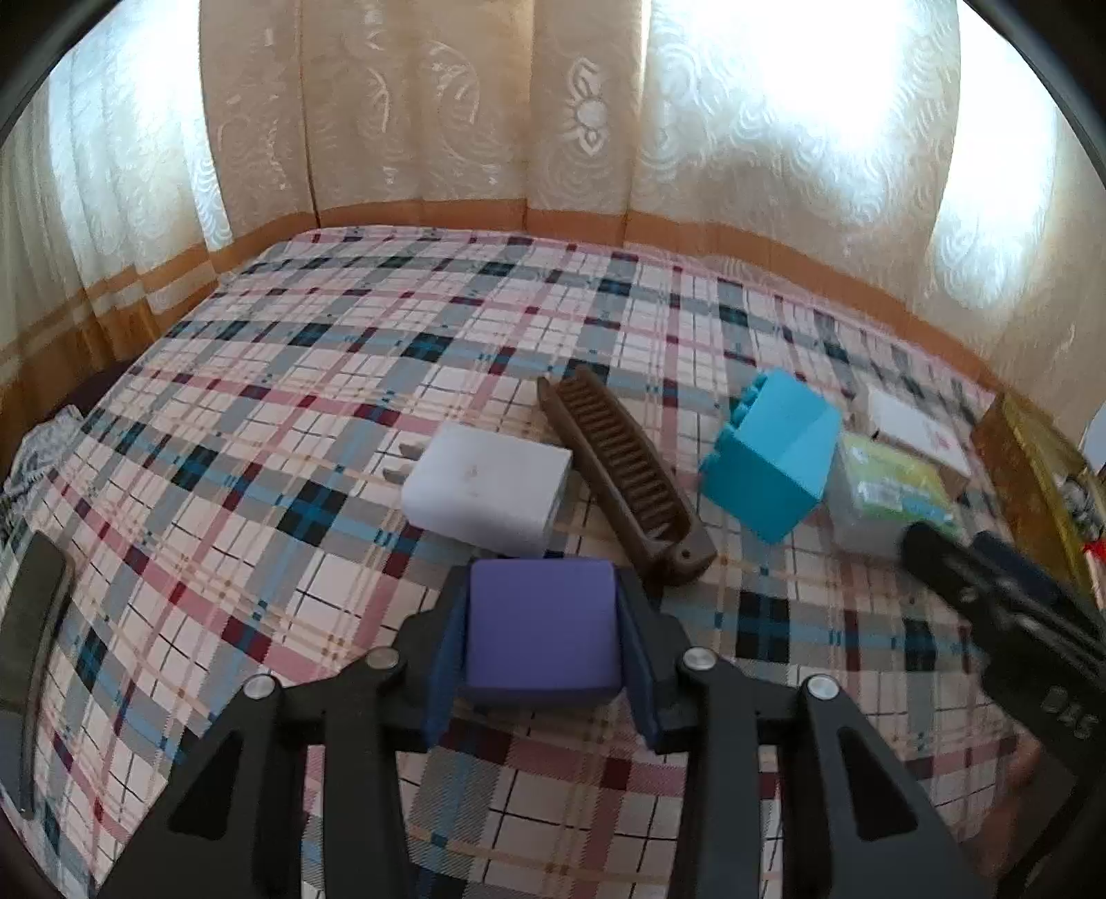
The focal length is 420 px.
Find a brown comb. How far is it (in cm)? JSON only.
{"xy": [625, 474], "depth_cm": 14.3}
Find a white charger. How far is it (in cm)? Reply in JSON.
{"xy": [487, 495], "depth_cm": 12.7}
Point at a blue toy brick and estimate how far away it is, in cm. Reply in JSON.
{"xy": [771, 460], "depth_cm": 12.5}
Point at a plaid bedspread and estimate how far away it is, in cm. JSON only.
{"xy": [276, 388], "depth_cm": 18.7}
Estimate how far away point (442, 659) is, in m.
0.08
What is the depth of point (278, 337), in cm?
21.9
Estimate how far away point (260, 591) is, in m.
0.12
